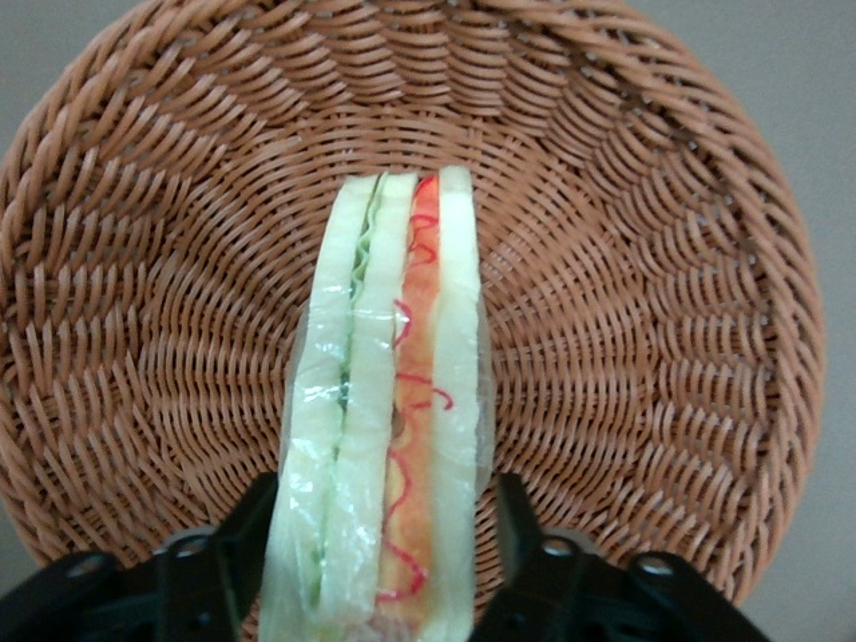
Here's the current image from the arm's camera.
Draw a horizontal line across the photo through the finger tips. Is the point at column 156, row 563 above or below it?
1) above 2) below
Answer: 2
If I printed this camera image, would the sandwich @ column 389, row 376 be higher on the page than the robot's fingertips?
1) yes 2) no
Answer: 1
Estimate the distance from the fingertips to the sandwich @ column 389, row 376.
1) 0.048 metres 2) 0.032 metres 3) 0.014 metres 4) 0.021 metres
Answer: 1
